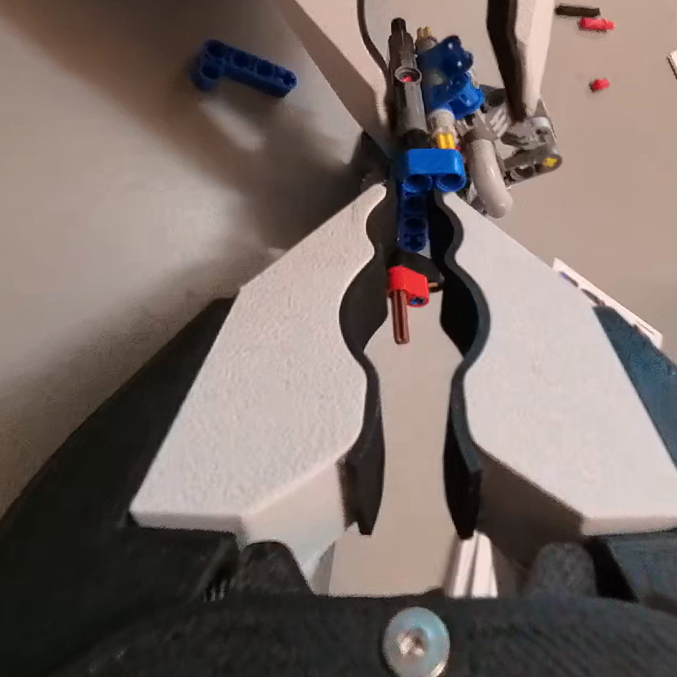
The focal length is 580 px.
Compute the depth of the loose blue beam near column 244, row 69 in camera coordinates.
(A) 4.7 in
(B) 7.2 in
B

Compute the depth of pixel column 12, row 315 in camera coordinates.
(A) 3.1 in
(B) 6.6 in
(C) 14.2 in
B

Compute the depth of the assembly near column 445, row 91 in camera coordinates.
(A) 5.4 in
(B) 3.3 in
(C) 2.0 in
(D) 1.2 in
A

